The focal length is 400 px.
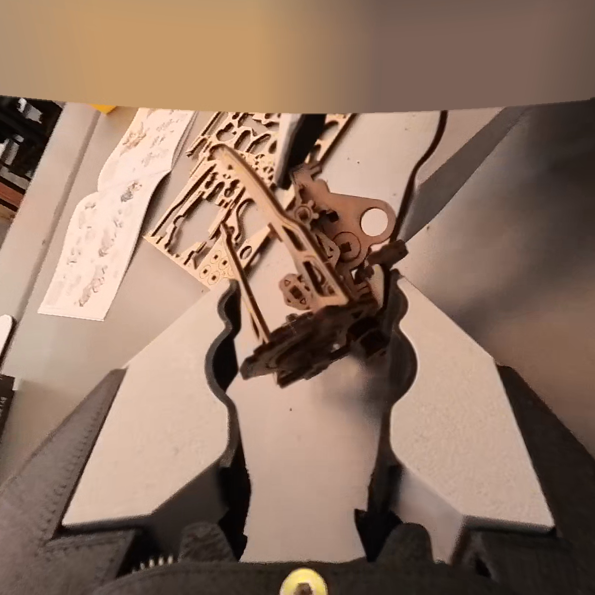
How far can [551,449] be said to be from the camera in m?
0.069

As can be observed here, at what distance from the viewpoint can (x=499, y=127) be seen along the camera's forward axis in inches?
4.79

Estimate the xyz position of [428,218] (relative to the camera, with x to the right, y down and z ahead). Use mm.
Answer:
(46, -27, 139)

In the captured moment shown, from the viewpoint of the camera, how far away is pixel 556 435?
0.236 feet

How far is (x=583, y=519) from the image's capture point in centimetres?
5.8

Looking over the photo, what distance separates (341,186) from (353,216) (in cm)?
9.9

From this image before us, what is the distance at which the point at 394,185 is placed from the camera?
214 millimetres

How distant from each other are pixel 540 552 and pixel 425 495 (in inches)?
0.68

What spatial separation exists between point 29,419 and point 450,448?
374 mm

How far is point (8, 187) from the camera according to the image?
2.186 meters

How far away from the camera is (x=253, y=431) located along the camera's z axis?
0.198 metres

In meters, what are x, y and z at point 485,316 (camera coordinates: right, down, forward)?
(0.076, 0.008, 0.155)

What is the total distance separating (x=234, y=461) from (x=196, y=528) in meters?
0.015

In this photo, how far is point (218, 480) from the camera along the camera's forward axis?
70mm

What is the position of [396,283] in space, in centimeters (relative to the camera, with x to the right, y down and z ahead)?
(3.2, -0.4, 12.5)

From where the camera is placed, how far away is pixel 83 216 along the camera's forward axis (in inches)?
17.20
